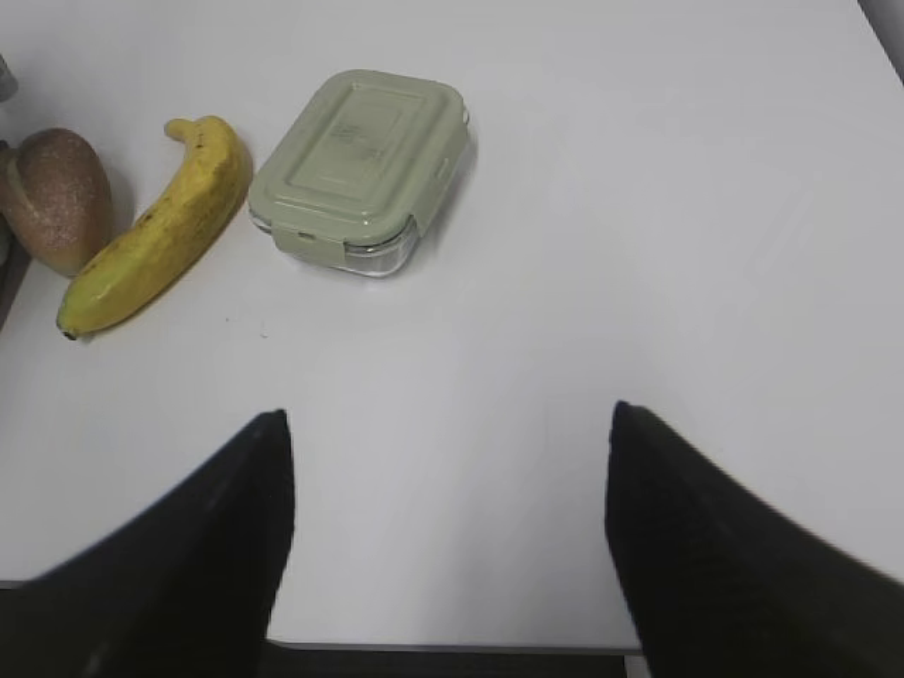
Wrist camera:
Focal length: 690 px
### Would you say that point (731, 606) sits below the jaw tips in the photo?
Yes.

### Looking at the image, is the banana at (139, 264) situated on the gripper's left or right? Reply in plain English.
In this image, the banana at (139, 264) sits on the gripper's left.

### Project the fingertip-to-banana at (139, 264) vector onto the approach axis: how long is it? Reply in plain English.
The along-axis distance from the fingertips to the banana at (139, 264) works out to 26.9 cm.

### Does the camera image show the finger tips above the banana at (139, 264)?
No.

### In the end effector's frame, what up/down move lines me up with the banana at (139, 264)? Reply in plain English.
The gripper's vertical error to the banana at (139, 264), expressed in its own frame, is 6.2 cm down.

